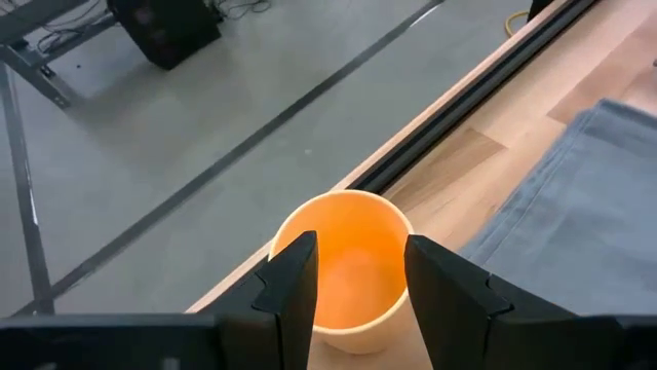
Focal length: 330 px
Were the orange cup at column 344, row 268 swapped with the black frame rail at column 482, row 83, would the orange cup at column 344, row 268 move toward the left side of the frame?
=> no
If you faced the camera, which of your ears, left or right, would be nearer to the black frame rail at column 482, row 83?
=> left
